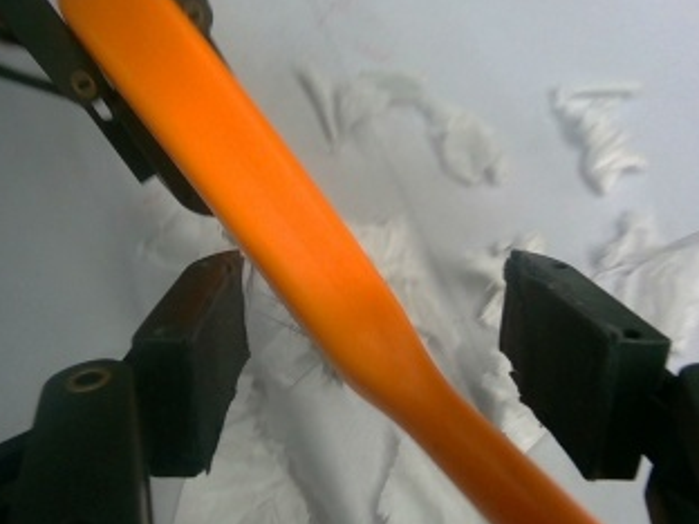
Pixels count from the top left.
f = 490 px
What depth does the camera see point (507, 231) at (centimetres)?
It's 24.1 cm away.
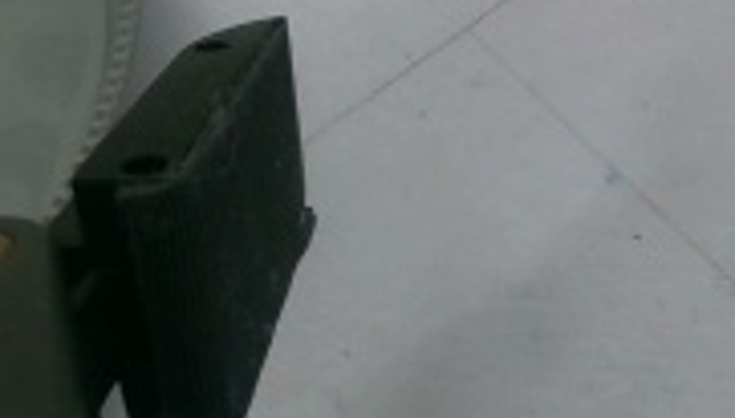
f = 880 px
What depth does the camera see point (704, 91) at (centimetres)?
It's 15.5 cm away.
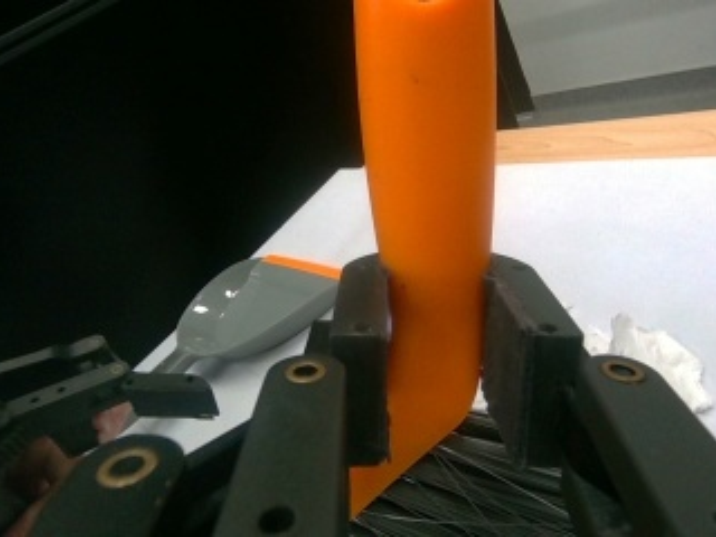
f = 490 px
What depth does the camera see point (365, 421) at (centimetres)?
It's 7.8 cm away.
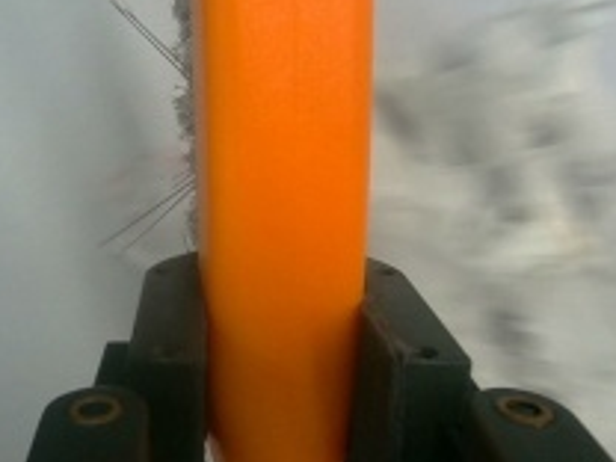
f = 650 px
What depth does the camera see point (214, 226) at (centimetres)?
It's 8.6 cm away.
